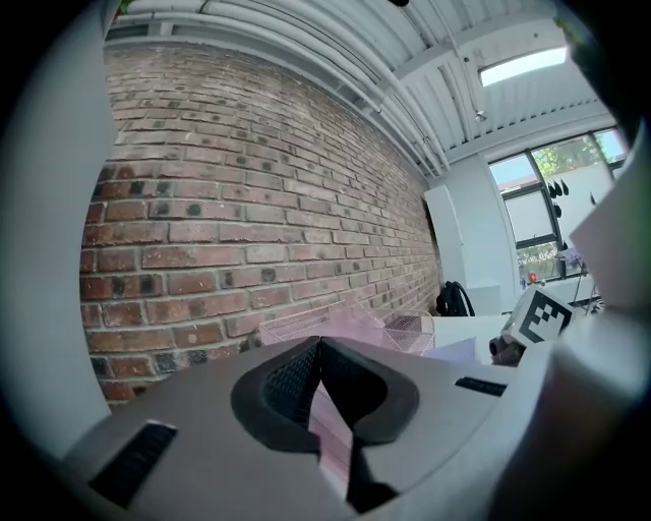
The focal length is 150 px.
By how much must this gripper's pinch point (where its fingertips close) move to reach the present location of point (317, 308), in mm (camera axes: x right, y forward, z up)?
(-28, 364, -101)

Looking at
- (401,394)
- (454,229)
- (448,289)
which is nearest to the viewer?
(401,394)

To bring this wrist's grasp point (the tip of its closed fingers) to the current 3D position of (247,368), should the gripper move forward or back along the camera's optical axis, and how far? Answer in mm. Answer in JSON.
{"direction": "back", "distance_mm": 52}

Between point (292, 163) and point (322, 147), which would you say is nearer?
point (292, 163)

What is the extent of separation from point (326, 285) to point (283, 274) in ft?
0.52

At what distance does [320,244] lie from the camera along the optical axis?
529mm

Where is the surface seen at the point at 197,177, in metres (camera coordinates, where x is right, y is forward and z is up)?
(-0.333, 0.308, 0.218)

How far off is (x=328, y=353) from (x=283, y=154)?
0.62 meters

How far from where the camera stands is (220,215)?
0.34 m

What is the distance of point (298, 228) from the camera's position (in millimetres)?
483

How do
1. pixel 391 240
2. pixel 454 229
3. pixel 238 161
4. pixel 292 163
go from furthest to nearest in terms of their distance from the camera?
pixel 454 229 > pixel 391 240 > pixel 292 163 > pixel 238 161

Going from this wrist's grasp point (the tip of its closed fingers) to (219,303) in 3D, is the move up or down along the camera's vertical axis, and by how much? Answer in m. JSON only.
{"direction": "down", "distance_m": 0.048}

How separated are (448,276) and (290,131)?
1901 millimetres

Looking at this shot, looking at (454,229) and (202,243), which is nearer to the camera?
(202,243)

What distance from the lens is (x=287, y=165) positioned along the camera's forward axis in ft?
1.62

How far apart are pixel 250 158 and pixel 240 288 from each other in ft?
1.31

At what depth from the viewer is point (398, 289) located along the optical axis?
835 millimetres

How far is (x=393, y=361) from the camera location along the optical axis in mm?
64

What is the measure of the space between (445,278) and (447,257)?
229mm

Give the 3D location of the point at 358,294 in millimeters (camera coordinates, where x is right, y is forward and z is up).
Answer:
(140, 610, -141)

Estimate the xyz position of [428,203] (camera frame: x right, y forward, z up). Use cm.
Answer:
(122.0, 153.8, 66.9)

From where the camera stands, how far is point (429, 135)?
1298mm

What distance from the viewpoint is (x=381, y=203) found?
88.9 centimetres

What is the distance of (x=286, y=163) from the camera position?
49.2cm

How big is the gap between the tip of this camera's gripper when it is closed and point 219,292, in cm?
32.7

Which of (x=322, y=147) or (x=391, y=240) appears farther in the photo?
(x=391, y=240)

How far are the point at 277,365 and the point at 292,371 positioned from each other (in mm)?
11
